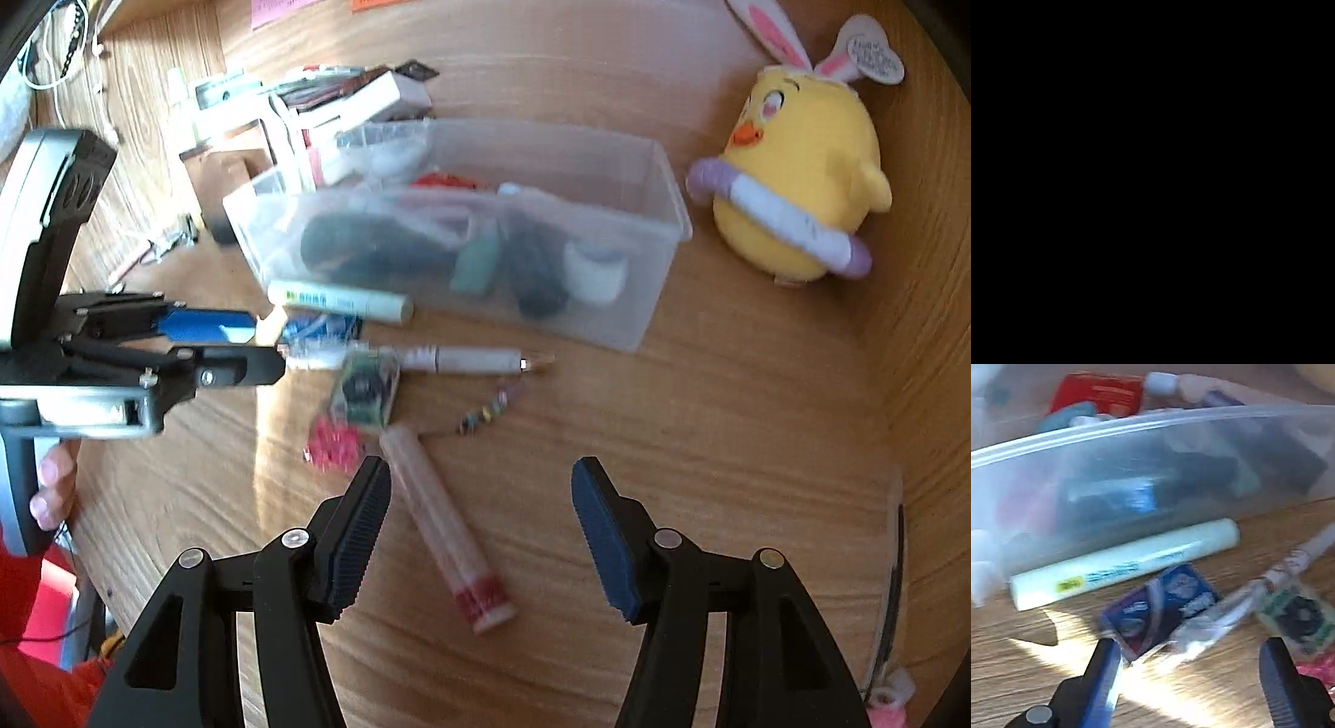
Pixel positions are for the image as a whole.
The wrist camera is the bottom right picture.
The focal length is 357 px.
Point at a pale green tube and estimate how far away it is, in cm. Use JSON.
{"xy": [1123, 563], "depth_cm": 14.9}
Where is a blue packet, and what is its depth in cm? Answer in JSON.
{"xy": [1161, 612], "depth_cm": 14.6}
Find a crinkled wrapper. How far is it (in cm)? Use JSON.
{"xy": [1210, 632], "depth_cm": 14.1}
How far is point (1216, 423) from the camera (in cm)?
12.5
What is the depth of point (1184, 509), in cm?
16.4
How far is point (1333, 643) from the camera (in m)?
0.158
